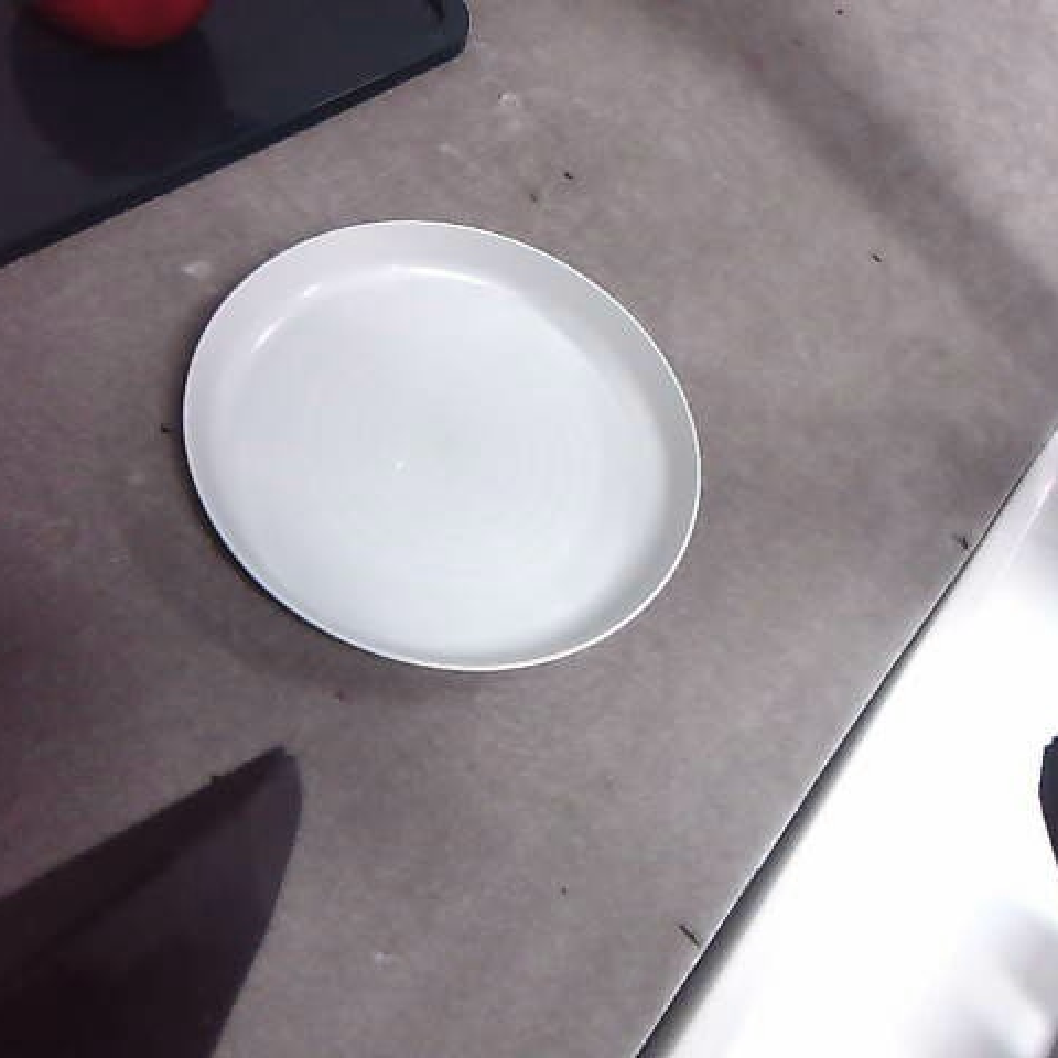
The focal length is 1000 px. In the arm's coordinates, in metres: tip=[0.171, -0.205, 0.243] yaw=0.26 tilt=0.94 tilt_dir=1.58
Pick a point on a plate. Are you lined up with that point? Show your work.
Plate: pixel (441, 441)
Spot straight below the gripper: (440, 992)
Gap right in the picture ~ -0.024 m
Gap up in the picture ~ 0.187 m
Picture right, in the arm's axes = (cos(yaw), sin(yaw)) = (cos(0.26), sin(0.26)) = (0.966, 0.257)
Picture up, in the arm's axes = (-sin(yaw), cos(yaw)) = (-0.257, 0.966)
Move = gap right * picture right + gap up * picture up = -0.024 * (0.966, 0.257) + 0.187 * (-0.257, 0.966) = (-0.071, 0.174) m
Target = tip + move = (0.171, -0.205) + (-0.071, 0.174) = (0.100, -0.031) m
Distance to move = sqrt((-0.071)**2 + 0.174**2) = 0.188 m
Lined up (within 0.02 m)? 0.188 >= 0.02, so no
